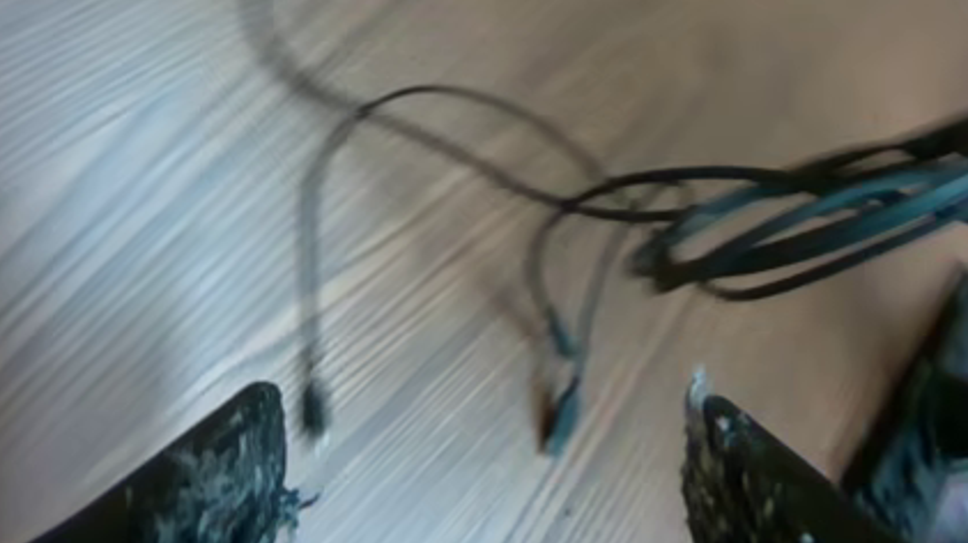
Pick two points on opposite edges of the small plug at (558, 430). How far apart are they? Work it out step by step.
Real size ≈ 4.2 cm
Opposite edges: (554, 456), (568, 384)
Size in the image = √((568 - 554)² + (456 - 384)²) = 73 px
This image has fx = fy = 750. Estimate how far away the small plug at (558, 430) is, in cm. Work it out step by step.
Depth = focal length × real size / size in the image = 750 × 4.2 / 73 = 43.2 cm
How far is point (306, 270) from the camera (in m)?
0.383
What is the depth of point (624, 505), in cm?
45.8
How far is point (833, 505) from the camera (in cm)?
6.5
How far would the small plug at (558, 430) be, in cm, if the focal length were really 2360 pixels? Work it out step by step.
Depth = focal length × real size / size in the image = 2360 × 4.2 / 73 = 135.8 cm
